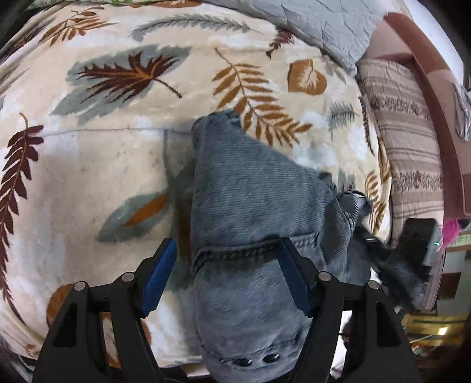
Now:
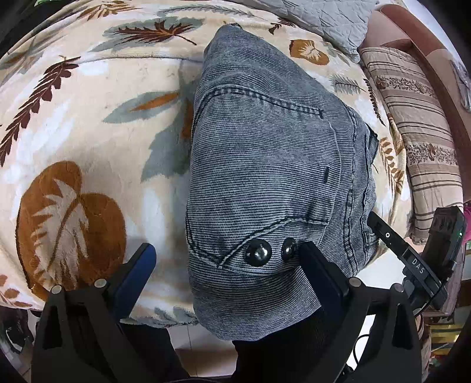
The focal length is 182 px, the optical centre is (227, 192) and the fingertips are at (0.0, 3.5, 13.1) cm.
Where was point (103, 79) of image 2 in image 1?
[78, 171]
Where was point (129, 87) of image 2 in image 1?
[112, 186]
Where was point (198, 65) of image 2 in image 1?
[185, 140]
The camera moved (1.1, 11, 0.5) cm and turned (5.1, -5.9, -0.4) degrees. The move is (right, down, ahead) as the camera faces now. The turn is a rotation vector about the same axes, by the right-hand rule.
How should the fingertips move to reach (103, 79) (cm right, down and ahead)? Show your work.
In image 1: (78, 171)
Lens distortion: too large to triangulate
Depth by eye ≈ 12.9 cm
Right of the camera ≈ -13.0 cm
Down from the camera ≈ -11.8 cm
Offset = (right, down, depth) − fingertips = (-13.0, -11.8, 12.9) − (0.0, 3.5, 13.1) = (-13.0, -15.3, -0.2) cm
Between the fingers? no
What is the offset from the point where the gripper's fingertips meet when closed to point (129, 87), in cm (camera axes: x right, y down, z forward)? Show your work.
In image 1: (112, 186)
Lens distortion: too large to triangulate
Depth by eye ≈ 13.7 cm
Right of the camera ≈ -9.6 cm
Down from the camera ≈ -10.3 cm
Offset = (right, down, depth) − fingertips = (-9.6, -10.3, 13.7) − (0.0, 3.5, 13.1) = (-9.6, -13.8, 0.6) cm
Between the fingers? no
